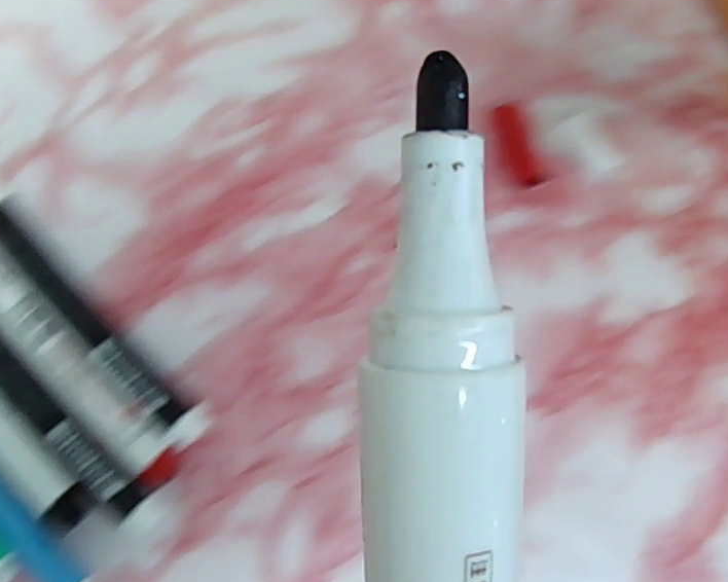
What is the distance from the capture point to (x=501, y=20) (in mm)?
339

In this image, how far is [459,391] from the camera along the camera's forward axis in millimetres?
55

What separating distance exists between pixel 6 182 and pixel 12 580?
14.8 cm

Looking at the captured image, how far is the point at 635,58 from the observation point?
1.177 feet

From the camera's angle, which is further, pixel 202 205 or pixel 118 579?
pixel 202 205

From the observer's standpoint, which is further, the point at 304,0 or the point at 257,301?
the point at 304,0

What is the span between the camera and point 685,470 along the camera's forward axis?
27.4 centimetres

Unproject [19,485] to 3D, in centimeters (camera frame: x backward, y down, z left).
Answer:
(-19.7, 6.1, 11.4)

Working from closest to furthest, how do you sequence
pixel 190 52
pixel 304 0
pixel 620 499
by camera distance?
1. pixel 620 499
2. pixel 190 52
3. pixel 304 0

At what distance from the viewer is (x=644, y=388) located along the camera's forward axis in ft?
0.929

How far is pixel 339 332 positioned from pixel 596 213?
0.137m

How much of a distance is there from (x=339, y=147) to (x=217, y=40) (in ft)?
0.251

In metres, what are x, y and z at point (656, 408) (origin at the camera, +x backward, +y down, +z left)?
(-0.281, 0.051, -0.127)

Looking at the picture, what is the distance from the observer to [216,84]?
28.2cm

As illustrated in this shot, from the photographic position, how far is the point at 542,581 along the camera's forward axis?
0.795 feet

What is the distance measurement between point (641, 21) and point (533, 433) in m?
0.266

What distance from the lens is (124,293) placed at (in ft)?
0.796

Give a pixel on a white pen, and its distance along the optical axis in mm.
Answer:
(439, 424), 55 mm
